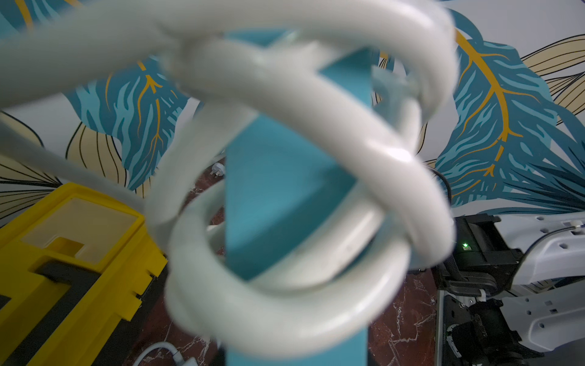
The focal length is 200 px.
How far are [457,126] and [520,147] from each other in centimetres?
13.4

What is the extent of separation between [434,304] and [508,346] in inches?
7.00

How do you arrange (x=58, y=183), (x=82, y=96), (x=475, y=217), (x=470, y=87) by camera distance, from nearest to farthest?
(x=475, y=217)
(x=82, y=96)
(x=58, y=183)
(x=470, y=87)

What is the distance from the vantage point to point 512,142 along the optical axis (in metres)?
0.483

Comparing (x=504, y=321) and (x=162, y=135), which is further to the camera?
(x=162, y=135)

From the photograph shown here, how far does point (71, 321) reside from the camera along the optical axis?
0.205 metres

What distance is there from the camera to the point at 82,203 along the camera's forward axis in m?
0.287

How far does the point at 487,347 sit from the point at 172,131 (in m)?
0.765

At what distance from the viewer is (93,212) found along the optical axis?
0.282m

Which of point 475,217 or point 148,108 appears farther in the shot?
point 148,108

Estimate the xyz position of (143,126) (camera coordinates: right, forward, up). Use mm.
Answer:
(-327, 450, 114)

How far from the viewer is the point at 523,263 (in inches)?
9.21

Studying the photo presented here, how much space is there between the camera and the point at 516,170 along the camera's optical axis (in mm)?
504

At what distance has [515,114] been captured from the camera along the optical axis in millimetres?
458

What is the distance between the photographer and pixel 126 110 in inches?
15.98

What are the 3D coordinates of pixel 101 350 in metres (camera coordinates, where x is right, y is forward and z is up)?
(-0.214, 0.230, -0.177)

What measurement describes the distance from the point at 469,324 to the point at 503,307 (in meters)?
0.093

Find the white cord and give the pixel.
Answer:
[285,304]
